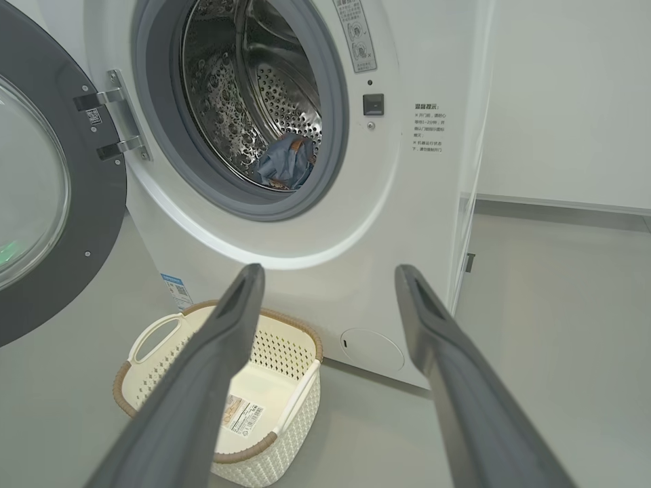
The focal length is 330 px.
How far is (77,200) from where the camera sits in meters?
0.48

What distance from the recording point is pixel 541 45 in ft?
2.88

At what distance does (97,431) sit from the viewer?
1.877 ft

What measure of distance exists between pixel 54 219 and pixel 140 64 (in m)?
0.25

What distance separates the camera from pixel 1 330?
42.7 cm

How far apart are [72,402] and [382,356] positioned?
631mm

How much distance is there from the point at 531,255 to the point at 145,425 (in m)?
1.08

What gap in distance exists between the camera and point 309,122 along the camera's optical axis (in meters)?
0.81

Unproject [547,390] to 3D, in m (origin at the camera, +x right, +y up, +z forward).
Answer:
(0.396, -0.262, 0.576)

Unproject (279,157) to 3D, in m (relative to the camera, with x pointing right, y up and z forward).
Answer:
(-0.081, 0.148, 0.589)

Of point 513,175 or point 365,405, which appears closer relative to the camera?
point 365,405

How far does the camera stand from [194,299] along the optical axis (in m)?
0.71

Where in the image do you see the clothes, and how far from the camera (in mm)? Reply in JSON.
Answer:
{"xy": [285, 166], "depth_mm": 596}

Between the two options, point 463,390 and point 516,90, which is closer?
point 463,390

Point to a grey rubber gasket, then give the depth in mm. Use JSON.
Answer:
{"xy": [168, 135], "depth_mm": 510}

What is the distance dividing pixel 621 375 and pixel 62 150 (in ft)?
3.24

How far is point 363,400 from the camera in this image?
0.59 meters

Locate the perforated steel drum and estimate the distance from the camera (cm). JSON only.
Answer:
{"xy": [262, 87], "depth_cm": 86.8}

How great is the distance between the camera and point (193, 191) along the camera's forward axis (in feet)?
1.85

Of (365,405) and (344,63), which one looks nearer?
(344,63)
